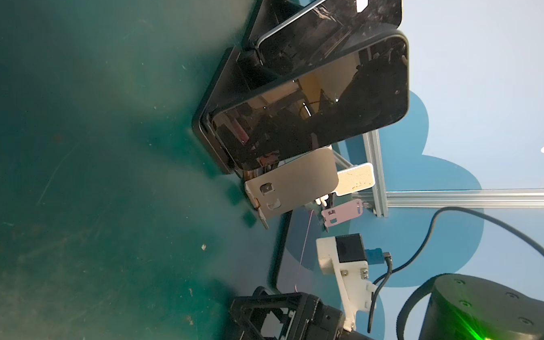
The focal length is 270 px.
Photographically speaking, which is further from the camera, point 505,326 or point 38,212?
point 505,326

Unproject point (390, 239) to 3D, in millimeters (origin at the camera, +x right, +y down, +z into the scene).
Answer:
(343, 199, 879)

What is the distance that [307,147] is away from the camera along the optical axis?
9.69 inches

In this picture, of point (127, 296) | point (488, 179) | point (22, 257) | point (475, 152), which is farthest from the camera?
point (488, 179)

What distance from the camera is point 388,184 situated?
2.949 ft

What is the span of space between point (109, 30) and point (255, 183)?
18.0 centimetres

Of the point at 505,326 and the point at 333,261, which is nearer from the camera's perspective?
the point at 505,326

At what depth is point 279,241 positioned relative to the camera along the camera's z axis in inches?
15.32

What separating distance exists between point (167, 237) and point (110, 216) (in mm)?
52

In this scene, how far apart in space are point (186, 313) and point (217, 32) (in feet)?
0.795

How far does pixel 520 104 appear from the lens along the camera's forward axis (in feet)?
2.119

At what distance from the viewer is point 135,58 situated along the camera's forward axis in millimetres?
177

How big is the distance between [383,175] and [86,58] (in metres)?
0.792

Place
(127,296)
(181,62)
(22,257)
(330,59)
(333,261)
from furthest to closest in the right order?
(333,261)
(181,62)
(330,59)
(127,296)
(22,257)

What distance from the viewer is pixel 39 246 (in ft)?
0.380

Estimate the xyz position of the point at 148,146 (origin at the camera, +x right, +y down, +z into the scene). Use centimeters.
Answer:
(-8.9, -1.5, 18.3)

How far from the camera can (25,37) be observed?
0.386 ft

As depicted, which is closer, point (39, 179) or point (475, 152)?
point (39, 179)

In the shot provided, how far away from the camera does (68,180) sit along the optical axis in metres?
0.131

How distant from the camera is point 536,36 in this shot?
0.548m

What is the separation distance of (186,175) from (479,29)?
567 millimetres

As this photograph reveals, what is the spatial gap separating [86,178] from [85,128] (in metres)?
0.027

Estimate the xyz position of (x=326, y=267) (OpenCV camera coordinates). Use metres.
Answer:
(0.052, 0.094, 0.283)
